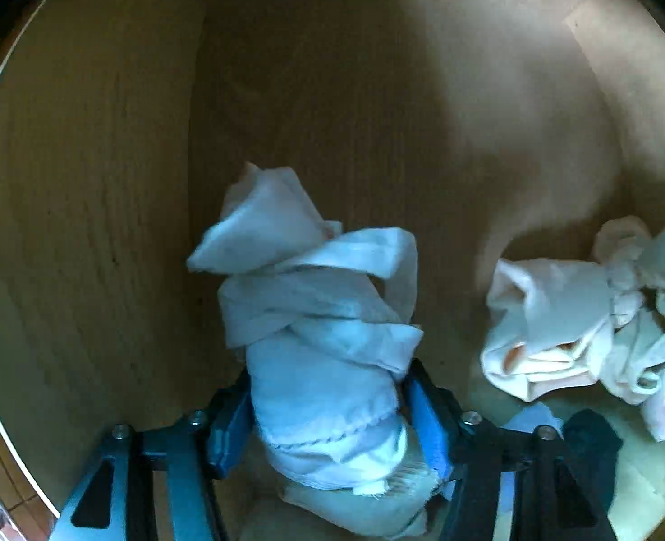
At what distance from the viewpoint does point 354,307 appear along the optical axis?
0.085m

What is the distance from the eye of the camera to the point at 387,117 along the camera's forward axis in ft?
0.486

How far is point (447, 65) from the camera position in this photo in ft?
0.453

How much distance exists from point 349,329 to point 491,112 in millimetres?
168

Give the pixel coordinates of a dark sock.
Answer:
(592, 443)

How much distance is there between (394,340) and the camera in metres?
0.086

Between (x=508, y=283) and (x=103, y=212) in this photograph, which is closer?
(x=103, y=212)

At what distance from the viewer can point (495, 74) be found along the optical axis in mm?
134

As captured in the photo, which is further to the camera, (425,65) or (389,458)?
(425,65)

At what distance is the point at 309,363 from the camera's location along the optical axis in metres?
0.086

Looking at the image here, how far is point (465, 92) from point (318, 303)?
0.165m

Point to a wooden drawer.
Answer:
(340,109)

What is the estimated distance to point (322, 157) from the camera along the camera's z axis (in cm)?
15.3

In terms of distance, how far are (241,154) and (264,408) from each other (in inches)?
5.59

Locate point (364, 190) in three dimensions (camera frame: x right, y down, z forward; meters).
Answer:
(0.018, -0.046, 0.155)

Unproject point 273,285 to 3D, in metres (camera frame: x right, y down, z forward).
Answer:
(-0.019, 0.005, 0.089)

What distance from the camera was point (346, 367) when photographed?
8.5cm

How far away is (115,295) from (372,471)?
0.417ft

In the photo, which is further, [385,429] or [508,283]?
[508,283]
